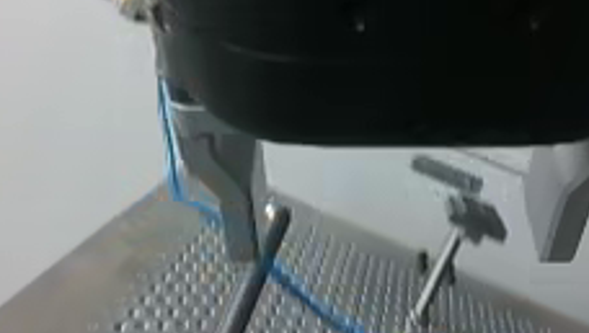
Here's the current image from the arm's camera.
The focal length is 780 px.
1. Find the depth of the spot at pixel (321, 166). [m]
1.260
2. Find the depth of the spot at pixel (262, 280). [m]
0.303
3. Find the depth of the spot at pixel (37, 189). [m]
1.365
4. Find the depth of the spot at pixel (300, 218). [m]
0.755
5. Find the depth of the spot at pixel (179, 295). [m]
0.535
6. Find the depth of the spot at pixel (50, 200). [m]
1.366
